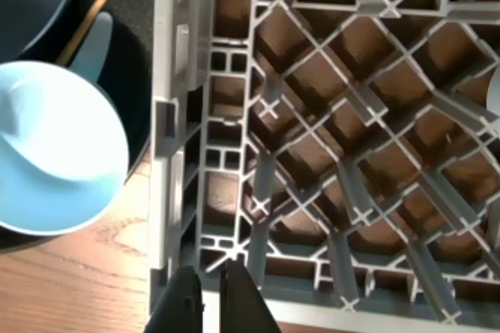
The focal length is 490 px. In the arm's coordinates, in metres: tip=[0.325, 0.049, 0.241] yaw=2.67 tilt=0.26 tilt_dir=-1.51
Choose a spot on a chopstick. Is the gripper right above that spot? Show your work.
Chopstick: at (77, 38)
Spot straight below the gripper: (263, 105)
Offset right in the picture ≈ -0.131 m
Offset up in the picture ≈ 0.044 m
Picture right, in the arm's axes = (cos(yaw), sin(yaw)) = (cos(2.67), sin(2.67)) = (-0.891, 0.454)
Picture up, in the arm's axes = (-sin(yaw), cos(yaw)) = (-0.454, -0.891)
Move = offset right · picture right + offset up · picture up = -0.131 · (-0.891, 0.454) + 0.044 · (-0.454, -0.891) = (0.097, -0.099) m
Goal = tip + move = (0.325, 0.049) + (0.097, -0.099) = (0.422, -0.050) m
Distance to move = √(0.097² + (-0.099)²) = 0.139 m
Lined up (within 0.02 m)? 0.139 ≥ 0.02, so no
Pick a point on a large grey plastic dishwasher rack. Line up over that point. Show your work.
Large grey plastic dishwasher rack: at (322, 180)
Spot straight below the gripper: (263, 105)
Offset right in the picture ≈ 0.041 m
Offset up in the picture ≈ -0.050 m
Picture right, in the arm's axes = (cos(yaw), sin(yaw)) = (cos(2.67), sin(2.67)) = (-0.891, 0.454)
Picture up, in the arm's axes = (-sin(yaw), cos(yaw)) = (-0.454, -0.891)
Move = offset right · picture right + offset up · picture up = 0.041 · (-0.891, 0.454) + (-0.050) · (-0.454, -0.891) = (-0.014, 0.063) m
Goal = tip + move = (0.325, 0.049) + (-0.014, 0.063) = (0.311, 0.112) m
Distance to move = √((-0.014)² + 0.063²) = 0.065 m
Lined up before moving (within 0.02 m)? 0.065 ≥ 0.02, so no
